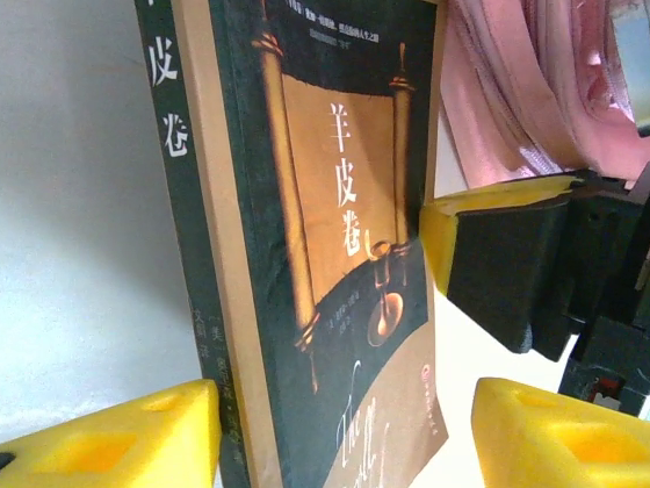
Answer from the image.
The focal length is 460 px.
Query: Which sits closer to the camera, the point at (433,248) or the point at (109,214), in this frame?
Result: point at (109,214)
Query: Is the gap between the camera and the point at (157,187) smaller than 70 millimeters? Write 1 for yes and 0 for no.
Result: 0
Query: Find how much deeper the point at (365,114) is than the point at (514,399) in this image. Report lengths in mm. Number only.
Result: 72
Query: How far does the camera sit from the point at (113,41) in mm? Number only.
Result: 135
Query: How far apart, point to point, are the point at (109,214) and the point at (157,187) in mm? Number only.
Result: 17
